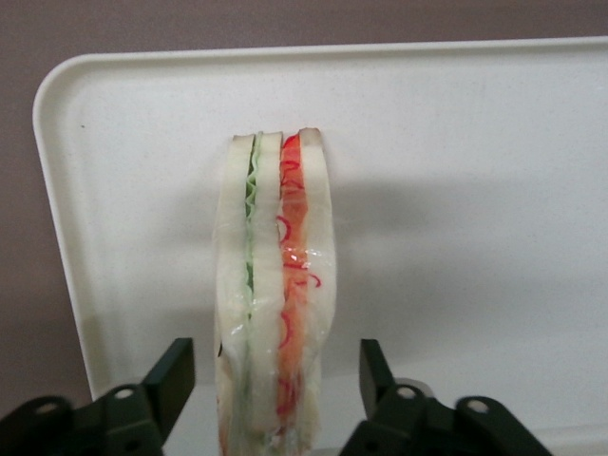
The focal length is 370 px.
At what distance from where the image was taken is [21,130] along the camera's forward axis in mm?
193

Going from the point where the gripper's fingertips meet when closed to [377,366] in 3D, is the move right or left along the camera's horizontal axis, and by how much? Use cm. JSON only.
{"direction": "right", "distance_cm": 3.7}

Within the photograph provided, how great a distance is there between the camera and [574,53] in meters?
0.200

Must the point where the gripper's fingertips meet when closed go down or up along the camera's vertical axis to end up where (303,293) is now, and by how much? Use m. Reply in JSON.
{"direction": "up", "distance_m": 0.030}

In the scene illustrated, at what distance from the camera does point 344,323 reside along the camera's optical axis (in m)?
0.227

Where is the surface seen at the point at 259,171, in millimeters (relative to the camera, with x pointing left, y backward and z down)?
(22, -170, -28)

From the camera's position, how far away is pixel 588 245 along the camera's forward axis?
227 mm

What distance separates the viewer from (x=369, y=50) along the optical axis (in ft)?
0.621

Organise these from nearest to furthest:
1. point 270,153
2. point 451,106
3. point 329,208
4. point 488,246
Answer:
1. point 329,208
2. point 270,153
3. point 451,106
4. point 488,246

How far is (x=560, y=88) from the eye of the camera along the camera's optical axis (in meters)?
0.204

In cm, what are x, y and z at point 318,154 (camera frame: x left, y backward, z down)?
(-0.6, -18.0, -3.8)

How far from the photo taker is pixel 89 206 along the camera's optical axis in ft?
0.656

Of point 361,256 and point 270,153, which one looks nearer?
point 270,153

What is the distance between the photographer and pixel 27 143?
7.65 inches

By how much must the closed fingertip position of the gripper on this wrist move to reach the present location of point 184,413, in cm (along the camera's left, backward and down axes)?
(6.5, -6.9, 6.2)

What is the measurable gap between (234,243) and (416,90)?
0.131 m

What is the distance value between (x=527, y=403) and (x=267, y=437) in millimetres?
203

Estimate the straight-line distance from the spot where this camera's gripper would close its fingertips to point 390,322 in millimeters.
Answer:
92

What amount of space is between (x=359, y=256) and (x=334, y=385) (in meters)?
0.087

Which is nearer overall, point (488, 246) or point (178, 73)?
point (178, 73)

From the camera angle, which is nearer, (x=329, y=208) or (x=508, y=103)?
(x=329, y=208)

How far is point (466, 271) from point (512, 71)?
0.115 meters

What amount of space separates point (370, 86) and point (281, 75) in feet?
0.156

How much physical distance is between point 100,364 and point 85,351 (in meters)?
0.013

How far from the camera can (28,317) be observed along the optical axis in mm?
216

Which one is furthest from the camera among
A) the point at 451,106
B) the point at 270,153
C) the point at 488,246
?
the point at 488,246

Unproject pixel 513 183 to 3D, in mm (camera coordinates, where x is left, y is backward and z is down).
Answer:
(-121, -215, -29)
